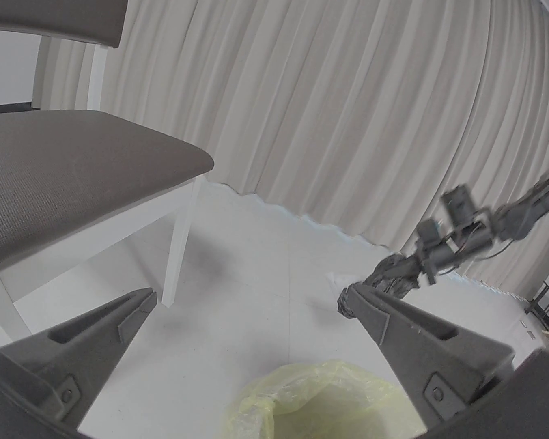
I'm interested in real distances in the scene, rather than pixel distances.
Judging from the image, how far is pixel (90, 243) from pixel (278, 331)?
My estimate is 59.5 centimetres.
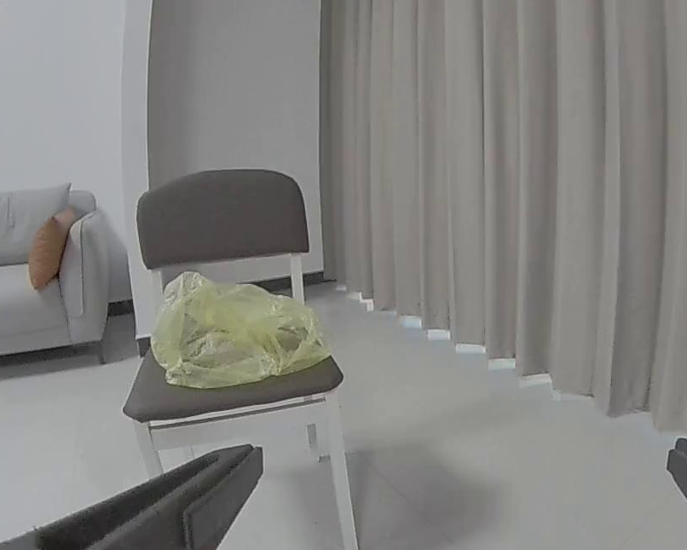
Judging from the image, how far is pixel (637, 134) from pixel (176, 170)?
My estimate is 252.6 centimetres.
